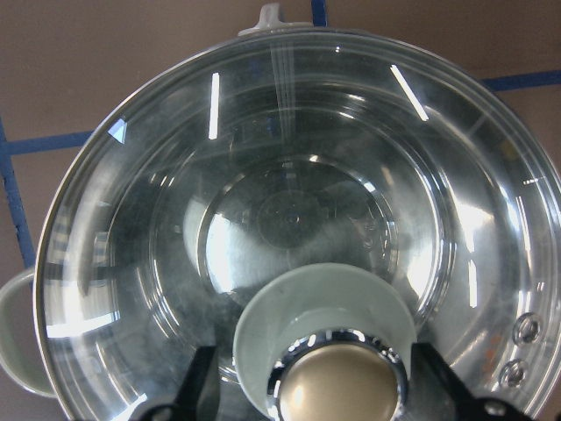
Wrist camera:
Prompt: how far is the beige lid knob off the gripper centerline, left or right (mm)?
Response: right 5 millimetres

